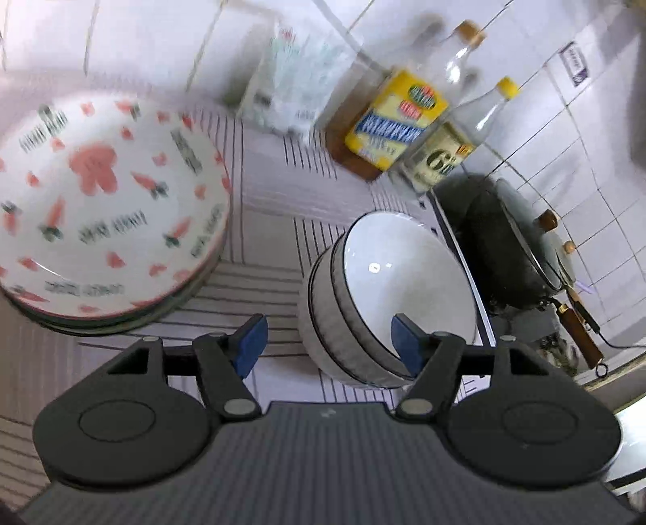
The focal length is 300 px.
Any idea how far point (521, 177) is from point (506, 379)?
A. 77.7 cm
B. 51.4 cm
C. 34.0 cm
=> A. 77.7 cm
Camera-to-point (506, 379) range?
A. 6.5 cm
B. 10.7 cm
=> A. 6.5 cm
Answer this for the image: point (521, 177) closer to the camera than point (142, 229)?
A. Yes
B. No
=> B. No
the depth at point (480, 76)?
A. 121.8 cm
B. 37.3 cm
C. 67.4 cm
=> B. 37.3 cm
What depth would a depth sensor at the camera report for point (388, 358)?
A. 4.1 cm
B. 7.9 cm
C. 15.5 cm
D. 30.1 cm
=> C. 15.5 cm
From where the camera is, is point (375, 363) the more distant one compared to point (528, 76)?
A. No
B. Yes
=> A. No
